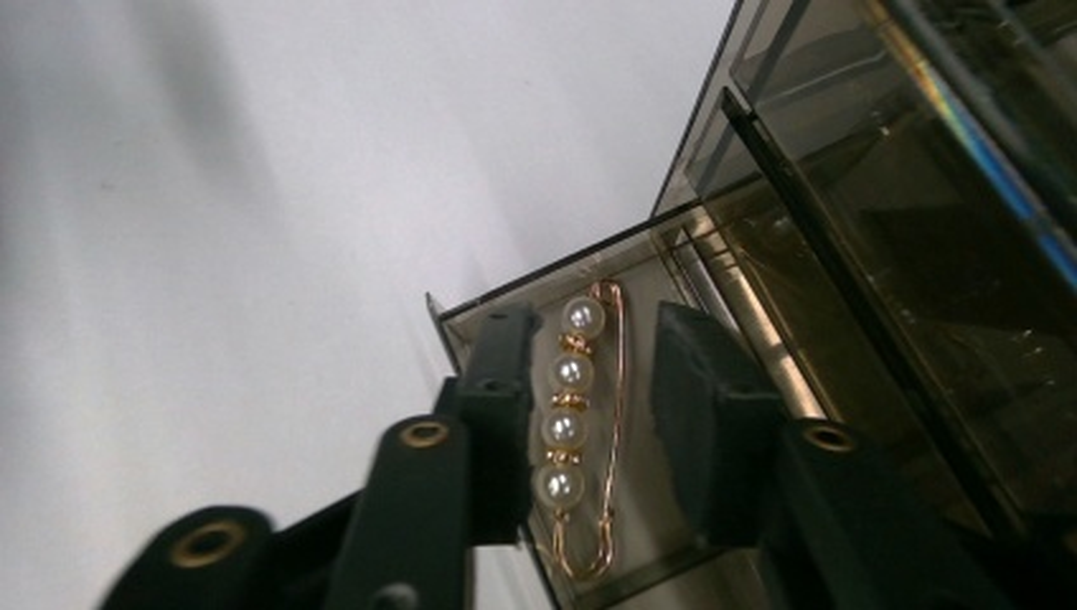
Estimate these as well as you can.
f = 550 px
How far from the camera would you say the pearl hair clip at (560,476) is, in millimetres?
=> 143 mm
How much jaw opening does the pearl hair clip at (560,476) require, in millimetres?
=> 20 mm
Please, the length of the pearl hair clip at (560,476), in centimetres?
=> 7.5 cm
